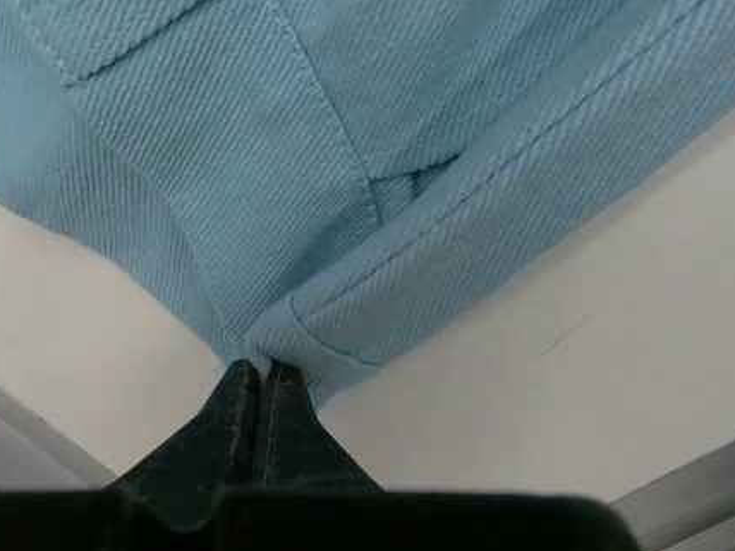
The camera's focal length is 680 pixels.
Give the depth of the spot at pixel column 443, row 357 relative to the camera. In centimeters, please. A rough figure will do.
16

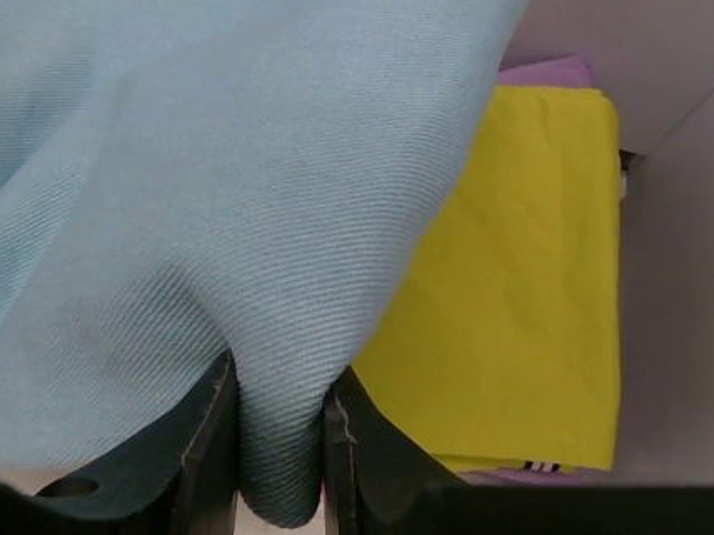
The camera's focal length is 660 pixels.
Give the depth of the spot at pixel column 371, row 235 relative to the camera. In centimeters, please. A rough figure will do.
13

